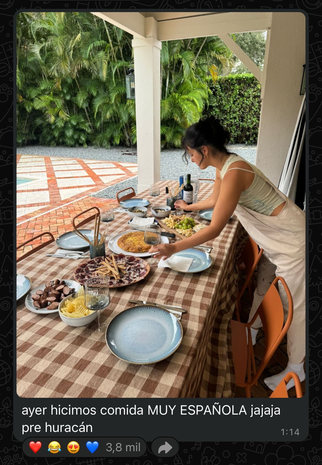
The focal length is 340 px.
For a two-finger grasp, how wide is the wine glass @ (x=97, y=302)? No need to be exact.
0.1 meters
Would a 0.6 meters slot accommodate the blue ceramic plate @ (x=144, y=335) widthwise?
(A) No
(B) Yes
B
Tell which of the platter of jamón @ (x=113, y=270) and the silverware set @ (x=163, y=307) is physically bigger.
(A) the silverware set
(B) the platter of jamón
B
I'd like to know the distance between the blue ceramic plate @ (x=144, y=335) and the platter of jamón @ (x=113, y=270).
(A) 0.2 meters
(B) 0.1 meters
(C) 0.4 meters
C
how long the wine glass @ (x=97, y=302) in real life
No need to be exact.
0.2 meters
Between the wine glass @ (x=97, y=302) and the platter of jamón @ (x=113, y=270), which is at greater depth?
(A) the platter of jamón
(B) the wine glass
A
How far would I have to move to get from the plate of sliced chorizo @ (x=49, y=295) to the silverware set @ (x=163, y=307) in a straight line?
(A) 0.3 meters
(B) 0.2 meters
(C) 0.1 meters
(D) 0.4 meters
D
